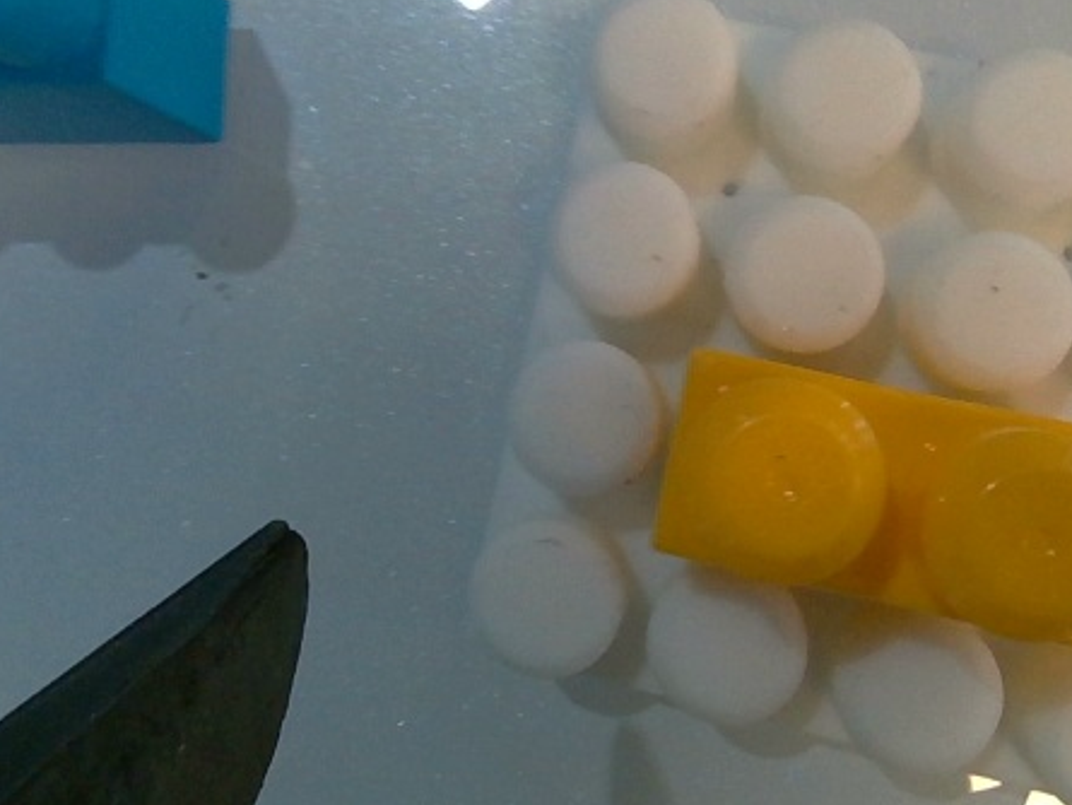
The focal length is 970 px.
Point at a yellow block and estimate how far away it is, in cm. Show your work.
Position in the image: (916, 502)
Edge pixels: (880, 599), (922, 396)
Size in pixels = sqrt((922 - 880)^2 + (599 - 396)^2) = 207 px
Physical size ≈ 2.9 cm
Depth = focal length * physical size / size in pixels = 970 * 2.9 / 207 = 13.6 cm
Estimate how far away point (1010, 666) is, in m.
0.155
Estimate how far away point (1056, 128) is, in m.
0.158
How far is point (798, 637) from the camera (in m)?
0.157
